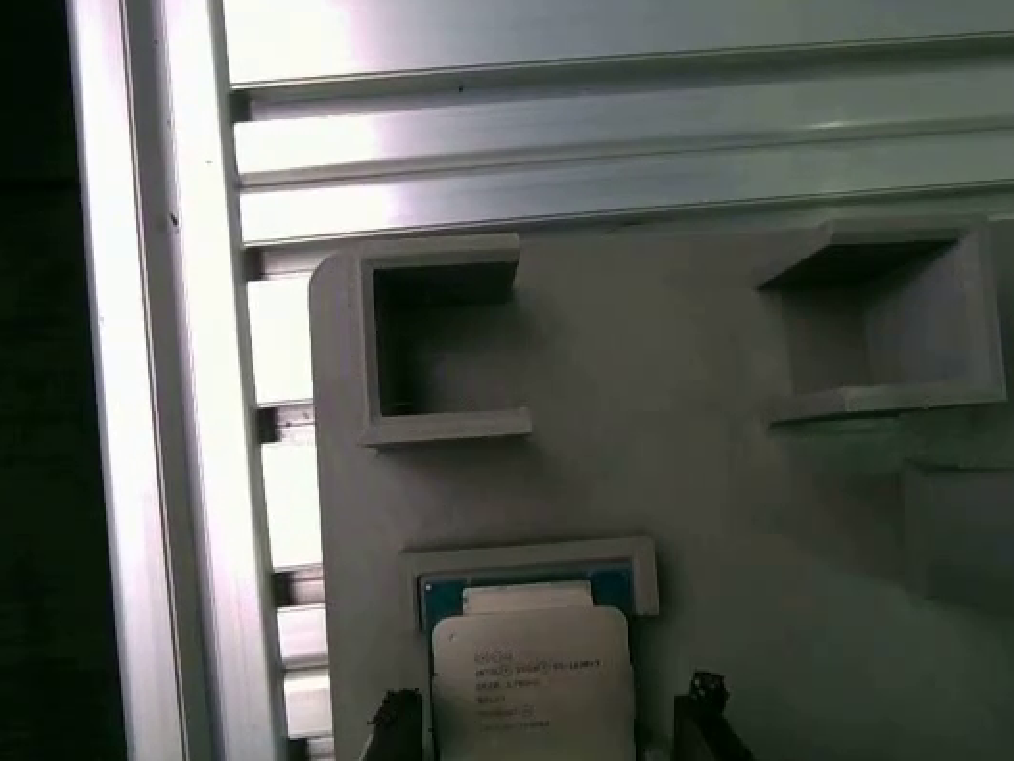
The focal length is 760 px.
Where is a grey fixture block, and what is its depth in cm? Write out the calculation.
Location: (892, 325)
Endpoints: (785, 326), (995, 305)
Apparent span = sqrt((995 - 785)^2 + (326 - 305)^2) = 211 px
Actual span ≈ 4.7 cm
Depth = focal length * actual span / apparent span = 760 * 4.7 / 211 = 16.9 cm
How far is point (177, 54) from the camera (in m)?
0.188
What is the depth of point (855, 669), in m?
0.183
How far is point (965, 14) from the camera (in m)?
0.198
